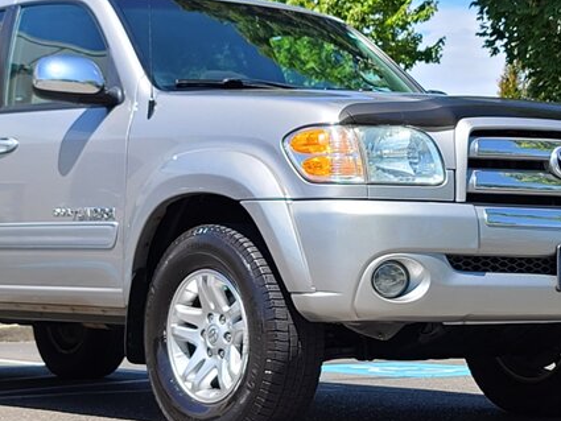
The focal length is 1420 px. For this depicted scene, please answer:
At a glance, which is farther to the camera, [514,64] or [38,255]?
[514,64]

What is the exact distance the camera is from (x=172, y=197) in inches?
235

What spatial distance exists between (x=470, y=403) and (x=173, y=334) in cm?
232

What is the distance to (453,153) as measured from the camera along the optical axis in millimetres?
5584

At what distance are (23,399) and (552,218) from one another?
355cm

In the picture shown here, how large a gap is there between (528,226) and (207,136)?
135cm

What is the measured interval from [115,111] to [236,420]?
158 centimetres

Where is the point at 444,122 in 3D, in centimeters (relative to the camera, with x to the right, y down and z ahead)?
(64, -35, 562)

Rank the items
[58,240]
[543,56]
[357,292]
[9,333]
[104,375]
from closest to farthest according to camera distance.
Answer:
[357,292]
[58,240]
[104,375]
[9,333]
[543,56]

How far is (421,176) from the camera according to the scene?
555 cm

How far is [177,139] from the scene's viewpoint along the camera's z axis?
6018mm

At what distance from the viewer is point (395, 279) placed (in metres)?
5.44

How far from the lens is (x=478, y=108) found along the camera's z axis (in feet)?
18.8

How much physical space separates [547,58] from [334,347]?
55.4 feet

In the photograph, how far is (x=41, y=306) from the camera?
6.76m

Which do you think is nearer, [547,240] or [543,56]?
[547,240]

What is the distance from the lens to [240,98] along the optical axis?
5.87 meters

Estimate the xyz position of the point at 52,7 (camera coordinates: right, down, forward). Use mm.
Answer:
(-1151, -1025, 7133)

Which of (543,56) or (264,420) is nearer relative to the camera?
(264,420)

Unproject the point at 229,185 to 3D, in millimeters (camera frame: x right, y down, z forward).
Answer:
(-207, -101, 5714)

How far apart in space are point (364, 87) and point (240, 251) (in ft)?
5.26

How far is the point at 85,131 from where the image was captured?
6463mm

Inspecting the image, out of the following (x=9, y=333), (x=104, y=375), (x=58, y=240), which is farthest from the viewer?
(x=9, y=333)
